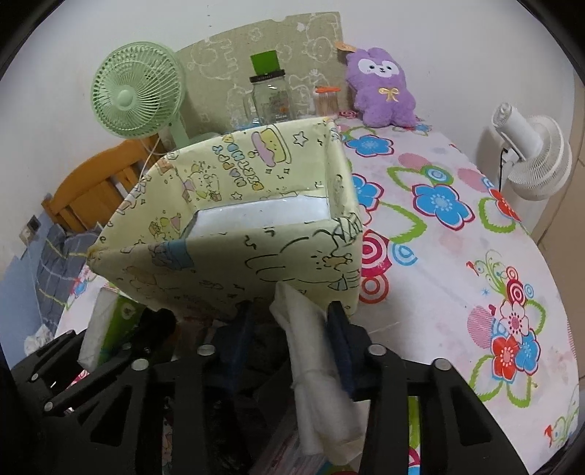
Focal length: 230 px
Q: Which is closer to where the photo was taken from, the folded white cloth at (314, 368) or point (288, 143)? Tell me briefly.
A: Should be the folded white cloth at (314, 368).
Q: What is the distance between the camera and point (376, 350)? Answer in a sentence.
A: The camera is 7.1 cm from point (376, 350).
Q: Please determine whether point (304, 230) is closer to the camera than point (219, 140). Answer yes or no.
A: Yes
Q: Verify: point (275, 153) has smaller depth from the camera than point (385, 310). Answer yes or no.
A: No
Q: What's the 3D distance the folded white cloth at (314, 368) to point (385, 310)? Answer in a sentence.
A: I'd say 9.8 cm.
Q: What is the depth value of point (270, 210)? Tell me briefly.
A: Around 24.3 cm.
